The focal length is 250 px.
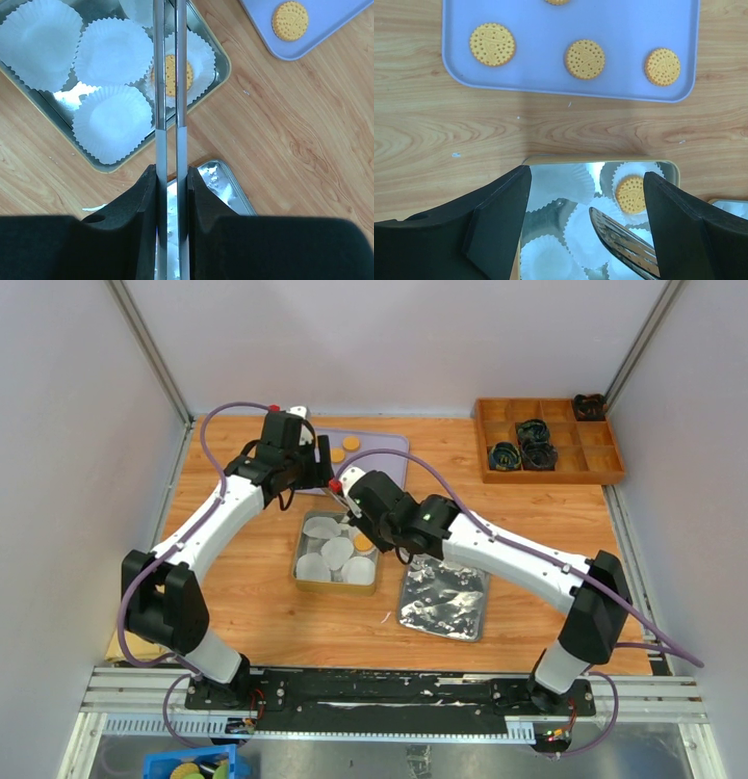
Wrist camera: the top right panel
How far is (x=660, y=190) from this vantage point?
0.362 feet

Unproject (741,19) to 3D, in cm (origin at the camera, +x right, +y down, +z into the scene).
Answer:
(26.1, -17.5, 33.7)

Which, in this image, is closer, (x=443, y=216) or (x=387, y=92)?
(x=443, y=216)

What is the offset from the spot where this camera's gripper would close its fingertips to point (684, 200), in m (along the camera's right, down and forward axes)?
(0.032, 0.003, -0.057)

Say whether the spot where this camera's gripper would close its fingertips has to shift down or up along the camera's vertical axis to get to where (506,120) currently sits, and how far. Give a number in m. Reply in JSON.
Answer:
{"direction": "up", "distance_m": 0.043}

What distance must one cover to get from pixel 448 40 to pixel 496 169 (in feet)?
0.51

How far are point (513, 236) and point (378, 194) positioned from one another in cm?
24.9

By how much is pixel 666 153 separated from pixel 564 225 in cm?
16.8

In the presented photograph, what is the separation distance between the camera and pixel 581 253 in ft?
1.00

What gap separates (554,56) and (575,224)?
205 mm

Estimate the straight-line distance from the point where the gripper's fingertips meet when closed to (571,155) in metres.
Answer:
0.17

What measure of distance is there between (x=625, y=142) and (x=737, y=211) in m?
0.20

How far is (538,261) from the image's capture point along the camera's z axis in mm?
306

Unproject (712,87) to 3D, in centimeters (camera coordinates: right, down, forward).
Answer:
(21.5, -7.5, 33.7)

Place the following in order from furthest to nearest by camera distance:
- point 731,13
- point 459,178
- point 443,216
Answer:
point 731,13 > point 459,178 > point 443,216

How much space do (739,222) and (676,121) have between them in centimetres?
28.7

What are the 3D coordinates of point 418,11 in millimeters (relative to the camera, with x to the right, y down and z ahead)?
(-154, -141, 291)

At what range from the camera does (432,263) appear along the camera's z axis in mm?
63

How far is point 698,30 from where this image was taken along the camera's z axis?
0.32 metres

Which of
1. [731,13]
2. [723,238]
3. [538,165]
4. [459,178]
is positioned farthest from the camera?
[731,13]

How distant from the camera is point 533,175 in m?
0.29

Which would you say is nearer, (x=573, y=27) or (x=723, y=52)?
(x=573, y=27)

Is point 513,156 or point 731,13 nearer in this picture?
point 513,156

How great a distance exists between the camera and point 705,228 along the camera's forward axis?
68 mm

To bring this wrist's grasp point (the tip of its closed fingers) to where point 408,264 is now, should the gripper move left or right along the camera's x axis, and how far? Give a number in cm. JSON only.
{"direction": "left", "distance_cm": 4.8}

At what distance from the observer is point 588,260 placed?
1.001ft

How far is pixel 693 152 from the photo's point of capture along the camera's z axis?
0.34 meters
